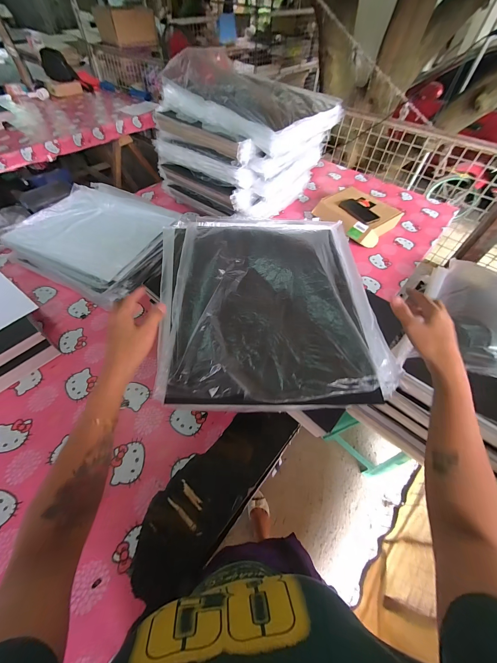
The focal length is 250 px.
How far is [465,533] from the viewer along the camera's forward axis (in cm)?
30.6

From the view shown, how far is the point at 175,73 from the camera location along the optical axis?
881 millimetres

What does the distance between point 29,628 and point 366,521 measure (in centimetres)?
146.8

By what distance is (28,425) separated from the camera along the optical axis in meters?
0.59

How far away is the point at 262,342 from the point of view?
19.53 inches

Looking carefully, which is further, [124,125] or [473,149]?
[124,125]

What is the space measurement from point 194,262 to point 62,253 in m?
0.62

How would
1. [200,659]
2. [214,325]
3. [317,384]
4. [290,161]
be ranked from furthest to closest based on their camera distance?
1. [290,161]
2. [214,325]
3. [317,384]
4. [200,659]

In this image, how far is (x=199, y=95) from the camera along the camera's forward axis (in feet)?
2.81

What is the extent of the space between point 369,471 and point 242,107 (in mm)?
1704

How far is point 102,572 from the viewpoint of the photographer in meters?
0.45

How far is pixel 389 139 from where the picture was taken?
4.306ft

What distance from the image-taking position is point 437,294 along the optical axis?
814mm

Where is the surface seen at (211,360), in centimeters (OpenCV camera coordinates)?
(-6.8, 5.4, 45.7)

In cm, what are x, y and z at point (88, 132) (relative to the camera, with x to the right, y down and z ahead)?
(-116.5, -145.0, 180.8)

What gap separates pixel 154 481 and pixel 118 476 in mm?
78

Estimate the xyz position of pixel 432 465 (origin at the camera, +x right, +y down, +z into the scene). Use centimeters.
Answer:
(26.2, 19.0, 35.2)

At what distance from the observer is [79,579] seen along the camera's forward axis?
0.44m

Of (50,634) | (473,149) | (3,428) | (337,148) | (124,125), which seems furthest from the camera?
(124,125)

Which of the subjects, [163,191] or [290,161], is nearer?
[290,161]

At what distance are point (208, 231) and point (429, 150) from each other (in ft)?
4.33

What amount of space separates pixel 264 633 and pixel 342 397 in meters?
0.30

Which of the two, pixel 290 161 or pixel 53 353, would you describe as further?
pixel 290 161
